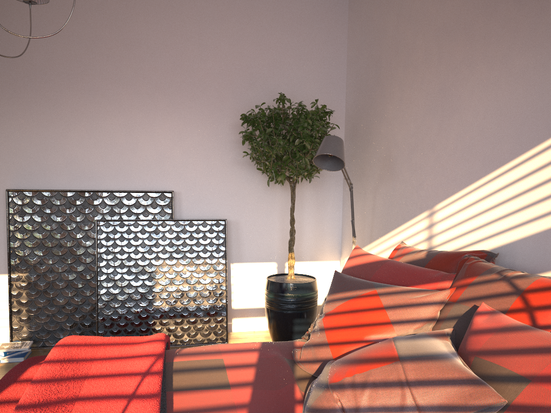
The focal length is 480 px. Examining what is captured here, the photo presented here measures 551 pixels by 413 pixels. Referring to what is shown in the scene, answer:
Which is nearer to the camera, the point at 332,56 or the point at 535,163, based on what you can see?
the point at 535,163

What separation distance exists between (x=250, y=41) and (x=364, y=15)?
3.10 feet

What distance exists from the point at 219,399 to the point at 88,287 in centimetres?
244

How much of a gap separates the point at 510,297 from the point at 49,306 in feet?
10.9

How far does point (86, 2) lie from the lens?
3.79 meters

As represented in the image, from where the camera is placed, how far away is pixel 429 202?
2.90m

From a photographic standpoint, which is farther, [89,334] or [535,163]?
[89,334]

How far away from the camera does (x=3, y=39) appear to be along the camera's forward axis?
12.1 ft

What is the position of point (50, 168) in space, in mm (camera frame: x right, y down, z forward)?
(-1775, -298, 3789)

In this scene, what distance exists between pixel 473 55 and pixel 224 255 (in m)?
2.34

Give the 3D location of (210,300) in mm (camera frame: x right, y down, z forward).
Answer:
(-531, 772, 3879)

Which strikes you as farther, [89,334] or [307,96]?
[307,96]

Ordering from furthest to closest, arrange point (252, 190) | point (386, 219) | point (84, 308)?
point (252, 190) → point (84, 308) → point (386, 219)

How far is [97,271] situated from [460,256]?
2.70 meters

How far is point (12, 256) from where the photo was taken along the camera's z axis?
144 inches

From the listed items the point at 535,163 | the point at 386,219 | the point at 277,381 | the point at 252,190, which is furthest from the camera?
the point at 252,190

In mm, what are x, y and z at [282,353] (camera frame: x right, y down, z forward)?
(33, 681, 2189)

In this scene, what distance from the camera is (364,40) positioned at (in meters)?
3.90

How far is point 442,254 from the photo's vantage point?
7.72 ft

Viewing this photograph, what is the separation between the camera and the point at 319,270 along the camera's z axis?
4330mm

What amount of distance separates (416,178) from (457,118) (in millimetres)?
526

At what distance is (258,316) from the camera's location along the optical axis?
4229 mm

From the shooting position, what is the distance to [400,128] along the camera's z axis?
10.8 ft
